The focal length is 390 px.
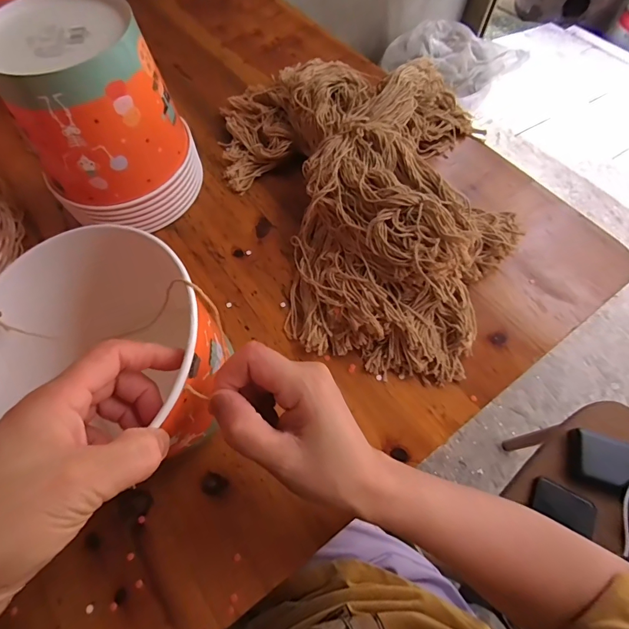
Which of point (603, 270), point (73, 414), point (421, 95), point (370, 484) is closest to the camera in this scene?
point (73, 414)

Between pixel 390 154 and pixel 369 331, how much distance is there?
0.185 m

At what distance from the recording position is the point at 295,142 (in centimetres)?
46.6

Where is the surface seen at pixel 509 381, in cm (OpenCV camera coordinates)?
(17.5, 5.9, 37.5)

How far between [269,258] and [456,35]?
987 millimetres

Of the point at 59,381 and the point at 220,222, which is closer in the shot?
the point at 59,381

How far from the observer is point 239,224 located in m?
0.436

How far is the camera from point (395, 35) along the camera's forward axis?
3.666 feet

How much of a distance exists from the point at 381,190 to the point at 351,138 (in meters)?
0.082

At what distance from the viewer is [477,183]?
47.5 centimetres

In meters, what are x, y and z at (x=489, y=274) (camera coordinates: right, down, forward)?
(0.176, -0.043, 0.409)

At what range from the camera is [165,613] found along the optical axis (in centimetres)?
30.2

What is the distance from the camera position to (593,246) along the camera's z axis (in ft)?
1.433

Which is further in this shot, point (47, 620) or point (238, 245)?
point (238, 245)

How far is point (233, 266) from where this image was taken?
41.6 centimetres

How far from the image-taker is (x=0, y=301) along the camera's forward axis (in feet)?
0.837

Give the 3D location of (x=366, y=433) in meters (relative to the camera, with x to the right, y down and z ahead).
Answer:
(0.043, 0.102, 0.355)

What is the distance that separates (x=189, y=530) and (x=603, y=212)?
1515 mm

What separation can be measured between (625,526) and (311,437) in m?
0.595

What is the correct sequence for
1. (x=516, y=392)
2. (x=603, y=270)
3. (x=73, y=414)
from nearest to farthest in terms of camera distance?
(x=73, y=414) → (x=603, y=270) → (x=516, y=392)

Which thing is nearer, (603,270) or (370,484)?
(370,484)

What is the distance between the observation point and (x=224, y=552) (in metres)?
0.318

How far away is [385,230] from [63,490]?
30.1 cm
